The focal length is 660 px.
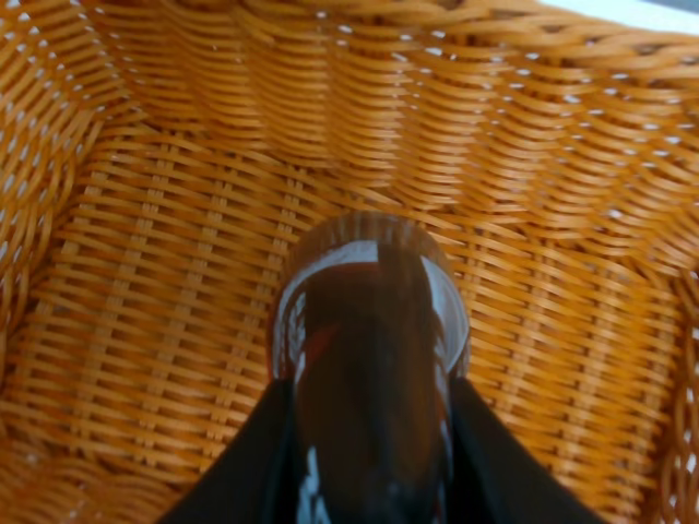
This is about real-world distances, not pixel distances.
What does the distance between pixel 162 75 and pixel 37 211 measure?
64 millimetres

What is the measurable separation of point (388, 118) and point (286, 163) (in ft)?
0.16

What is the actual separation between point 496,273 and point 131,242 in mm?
126

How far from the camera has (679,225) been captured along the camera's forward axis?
209mm

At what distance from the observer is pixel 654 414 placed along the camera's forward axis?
0.22m

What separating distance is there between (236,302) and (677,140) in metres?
0.14

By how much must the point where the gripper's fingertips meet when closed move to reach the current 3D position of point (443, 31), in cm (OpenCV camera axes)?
(2.0, -8.7, 4.7)

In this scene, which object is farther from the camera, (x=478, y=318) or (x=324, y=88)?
(x=478, y=318)

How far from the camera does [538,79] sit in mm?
176

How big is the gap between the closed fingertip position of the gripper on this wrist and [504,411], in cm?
11.5

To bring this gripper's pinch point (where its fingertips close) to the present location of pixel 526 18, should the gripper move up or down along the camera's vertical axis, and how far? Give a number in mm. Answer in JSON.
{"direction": "up", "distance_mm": 88}

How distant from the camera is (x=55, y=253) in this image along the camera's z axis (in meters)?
0.23

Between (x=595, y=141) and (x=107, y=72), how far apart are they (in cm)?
15.5

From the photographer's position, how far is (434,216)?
0.23 metres

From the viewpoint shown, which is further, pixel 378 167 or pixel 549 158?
pixel 378 167

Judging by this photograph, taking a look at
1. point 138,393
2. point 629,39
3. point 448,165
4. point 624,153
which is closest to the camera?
point 138,393

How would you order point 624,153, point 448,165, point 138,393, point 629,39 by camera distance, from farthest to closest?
point 448,165 > point 624,153 > point 629,39 > point 138,393

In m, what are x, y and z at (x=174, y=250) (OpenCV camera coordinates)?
(-0.061, -0.004, 0.230)

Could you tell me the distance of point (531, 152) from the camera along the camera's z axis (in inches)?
7.85

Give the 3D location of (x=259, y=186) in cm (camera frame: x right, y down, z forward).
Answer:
(-3.3, -2.7, 23.4)

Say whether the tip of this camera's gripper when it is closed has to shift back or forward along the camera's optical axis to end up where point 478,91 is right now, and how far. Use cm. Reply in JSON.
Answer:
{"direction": "forward", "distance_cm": 6.3}

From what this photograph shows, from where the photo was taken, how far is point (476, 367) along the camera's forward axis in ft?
0.74

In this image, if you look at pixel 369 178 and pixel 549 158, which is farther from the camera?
pixel 369 178

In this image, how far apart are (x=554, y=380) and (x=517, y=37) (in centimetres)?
11.5

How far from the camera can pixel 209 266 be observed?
0.23 meters

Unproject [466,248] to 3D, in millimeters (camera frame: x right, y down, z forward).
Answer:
(40, -5, 230)

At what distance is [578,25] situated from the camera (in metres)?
0.16
